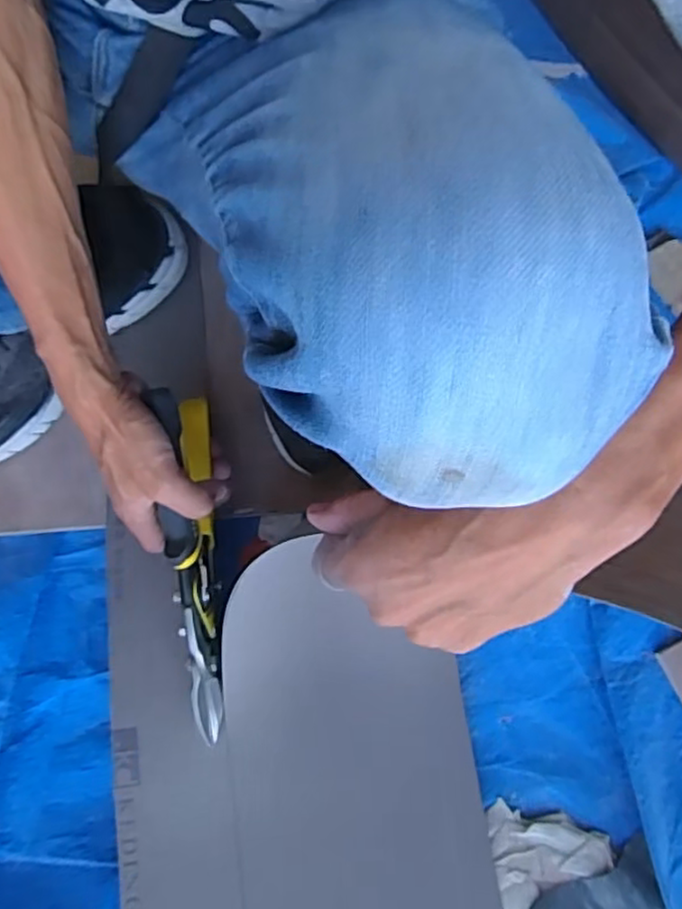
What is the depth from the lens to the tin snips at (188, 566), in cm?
47.2
